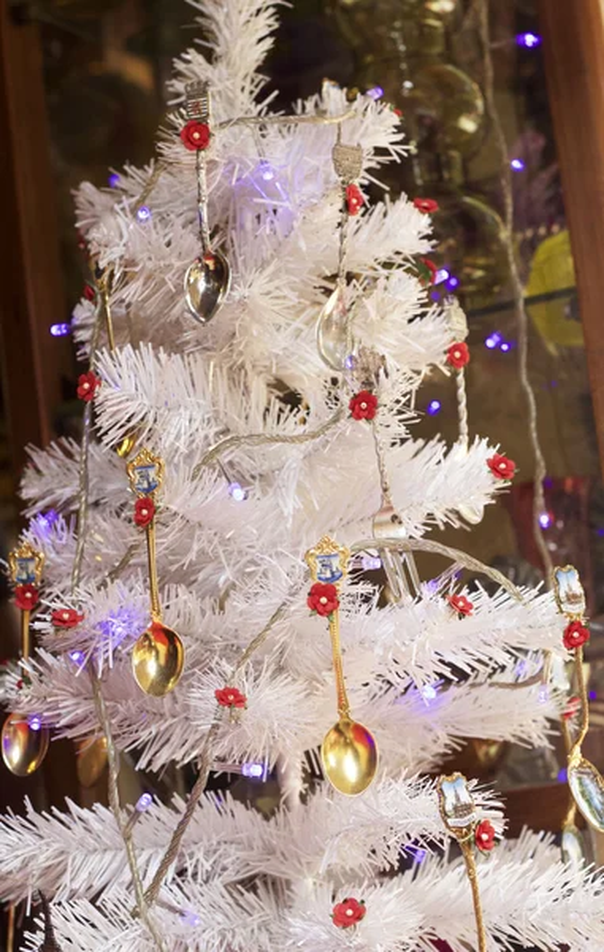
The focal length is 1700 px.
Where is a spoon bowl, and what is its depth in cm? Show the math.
Location: (349, 757)
Endpoints: (346, 717), (352, 795)
Span in pixels = √((352 - 346)² + (795 - 717)²) = 78 px
Physical span ≈ 3.4 cm
Depth = focal length · physical span / span in pixels = 1700 · 3.4 / 78 = 74.1 cm
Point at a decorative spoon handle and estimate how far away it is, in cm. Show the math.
Location: (327, 579)
Endpoints: (324, 537), (343, 716)
Span in pixels = √((343 - 324)² + (716 - 537)²) = 180 px
Physical span ≈ 8.1 cm
Depth = focal length · physical span / span in pixels = 1700 · 8.1 / 180 = 76.5 cm
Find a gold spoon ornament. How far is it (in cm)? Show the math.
Location: (346, 733)
Endpoints: (324, 537), (352, 794)
Span in pixels = √((352 - 324)² + (794 - 537)²) = 259 px
Physical span ≈ 11.4 cm
Depth = focal length · physical span / span in pixels = 1700 · 11.4 / 259 = 74.8 cm
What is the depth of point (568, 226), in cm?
101.1
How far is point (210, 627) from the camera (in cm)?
84.3
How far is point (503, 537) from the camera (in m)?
1.05
